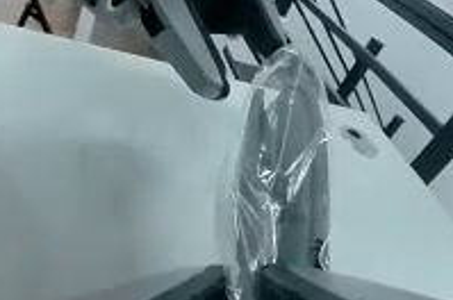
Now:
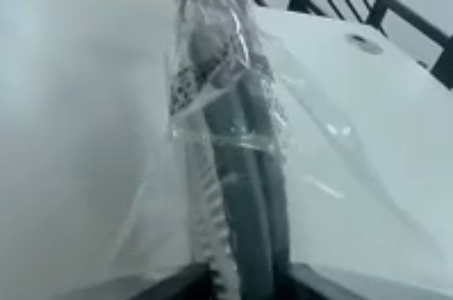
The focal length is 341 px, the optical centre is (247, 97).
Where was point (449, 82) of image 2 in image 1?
[429, 178]
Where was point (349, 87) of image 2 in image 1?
[339, 207]
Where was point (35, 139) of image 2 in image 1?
out of view
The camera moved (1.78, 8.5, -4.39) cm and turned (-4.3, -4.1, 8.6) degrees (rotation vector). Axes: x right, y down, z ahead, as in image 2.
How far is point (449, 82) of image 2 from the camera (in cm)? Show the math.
In image 1: (429, 178)
Lens distortion: too large to triangulate
Estimated depth ≈ 77.7 cm
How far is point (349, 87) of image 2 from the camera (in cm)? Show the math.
In image 1: (339, 207)
Lens distortion: too large to triangulate
Estimated depth ≈ 38.8 cm
